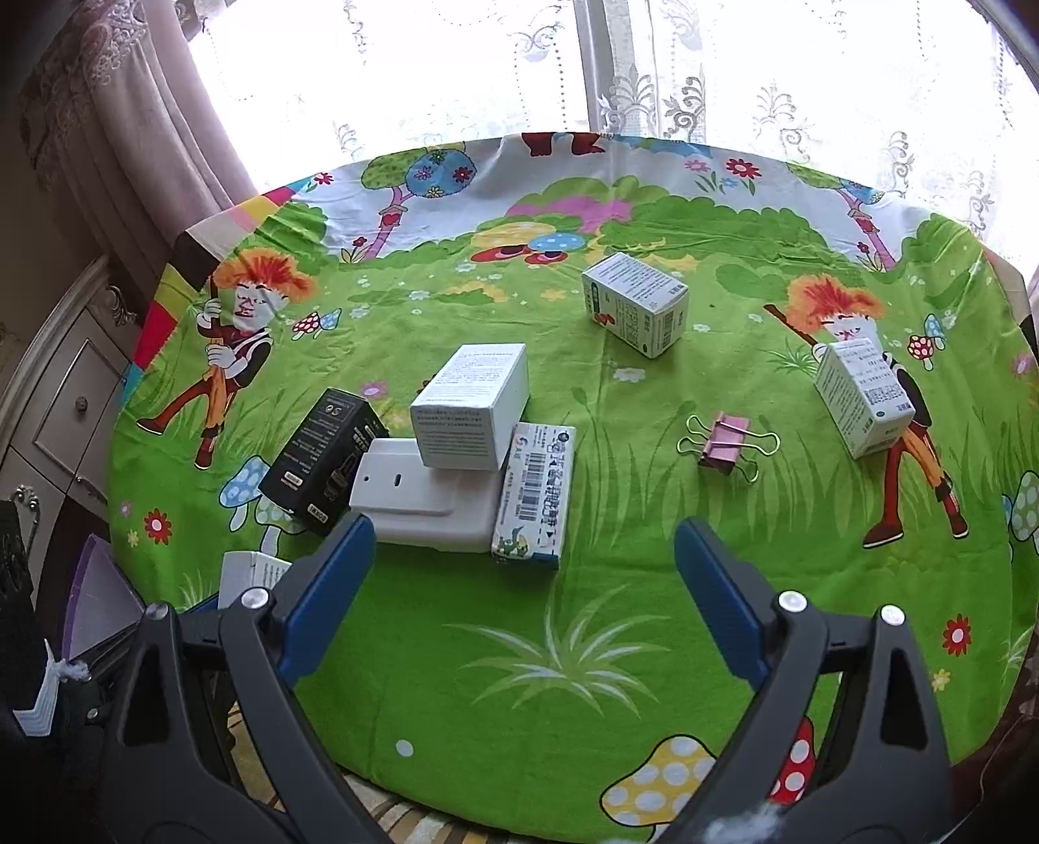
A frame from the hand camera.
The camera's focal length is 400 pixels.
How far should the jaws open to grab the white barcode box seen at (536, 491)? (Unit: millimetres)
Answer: ~32 mm
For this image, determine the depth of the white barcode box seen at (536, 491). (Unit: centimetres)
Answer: ~19.0 cm
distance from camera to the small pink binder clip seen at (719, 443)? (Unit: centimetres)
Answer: ~19.4 cm
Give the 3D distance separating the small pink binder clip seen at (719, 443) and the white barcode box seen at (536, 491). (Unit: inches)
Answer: ~3.9 in
